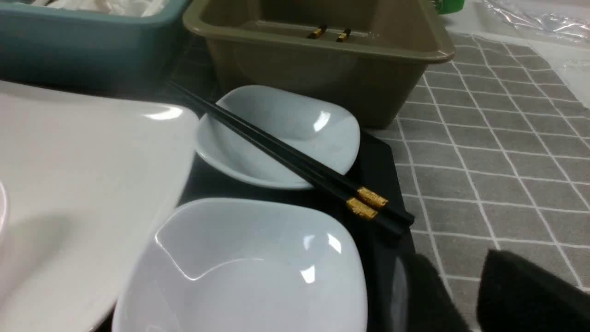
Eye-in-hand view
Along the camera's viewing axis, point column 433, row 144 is 15.8 inches out.
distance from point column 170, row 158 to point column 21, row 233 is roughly 4.2 inches
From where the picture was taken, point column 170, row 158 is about 12.5 inches away.
